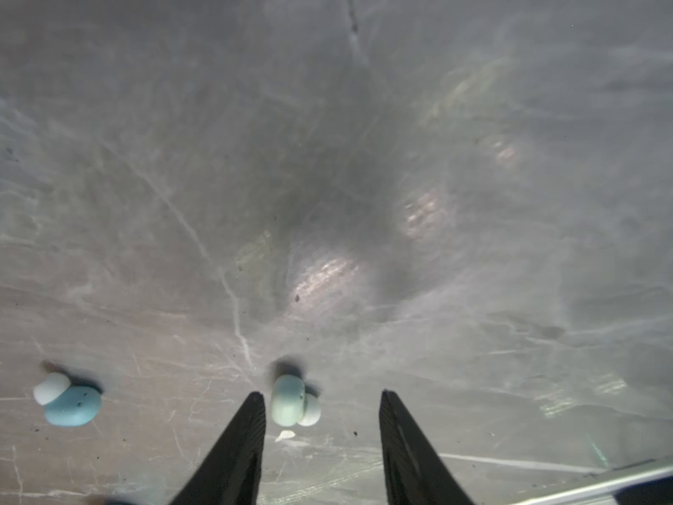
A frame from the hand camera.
Q: what depth is the green bud located at (287, 400) at
Report lengths in meters. Just the number.
A: 0.119
Q: Estimate, in the real 3D scene, the distance from the blue bud located at (72, 404) to the point at (631, 379). Report lengths in meters. Just the number.
A: 0.241
Q: Distance to the point at (503, 451) exceeds distance to the blue bud located at (72, 404) by how much (meters)? Just the number.
A: 0.033
Q: Find the depth of the point at (293, 124). Report lengths in meters. Just the number.
A: 0.075
Q: Give me the range from the camera to the point at (189, 315). Report lengths in meters. Just the number.
A: 0.110
Q: How far back from the point at (229, 275) is the point at (631, 379) along the optical axis (meters)? Just the number.
A: 0.026
